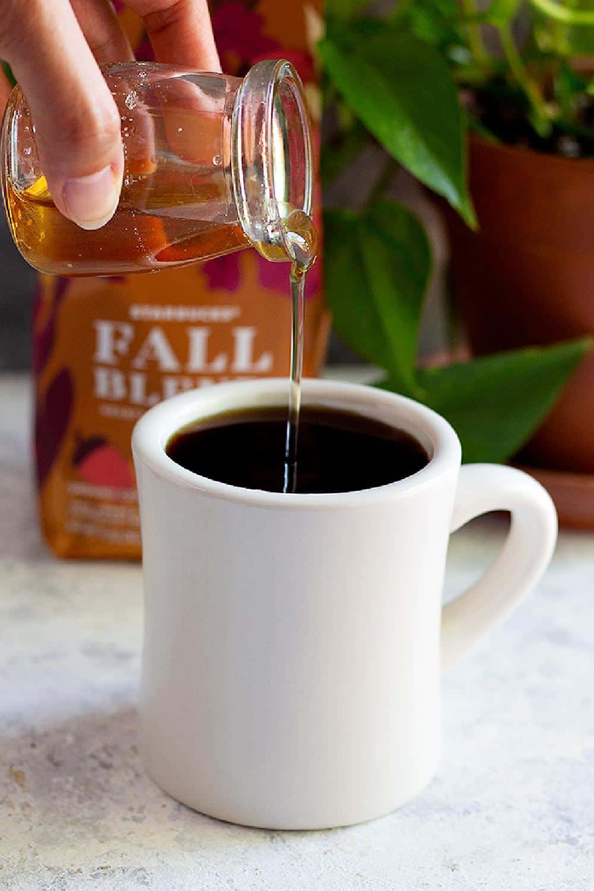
Q1. check: width of the white ceramic mug < 6 inches? (yes/no)
A1. yes

Q2. check: width of the mug handle < 2 inches? (yes/no)
A2. yes

Q3. What size is the jar lip along its longest edge, in inches?
A3. about 1.8 inches

Q4. Out of the green leaf at pixel x=403, y=103 and the mug handle, which one is the farther away?
A4. the green leaf

Q5. Please give distance of the mug handle at pixel x=511, y=559 from the mug rim at pixel x=271, y=397. Give it in inches.
A5. about 3.0 inches

